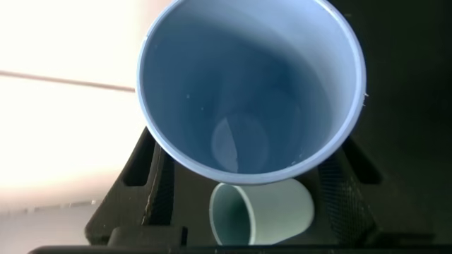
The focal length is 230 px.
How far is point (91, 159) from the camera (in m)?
0.573
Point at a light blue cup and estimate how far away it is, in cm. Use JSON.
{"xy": [251, 81], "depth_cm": 13.3}
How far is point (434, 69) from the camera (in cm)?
17.4
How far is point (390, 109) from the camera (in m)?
0.198
